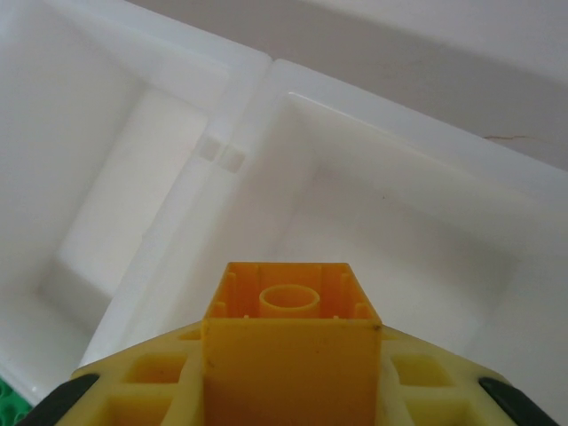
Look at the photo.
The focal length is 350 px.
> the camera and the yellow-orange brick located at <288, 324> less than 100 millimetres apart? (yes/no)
Yes.
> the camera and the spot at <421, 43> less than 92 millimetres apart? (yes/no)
No.
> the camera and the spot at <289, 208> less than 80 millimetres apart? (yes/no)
No.
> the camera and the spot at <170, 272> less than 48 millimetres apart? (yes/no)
No.
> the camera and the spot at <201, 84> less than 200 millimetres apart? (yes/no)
Yes.
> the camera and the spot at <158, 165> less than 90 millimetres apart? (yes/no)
No.
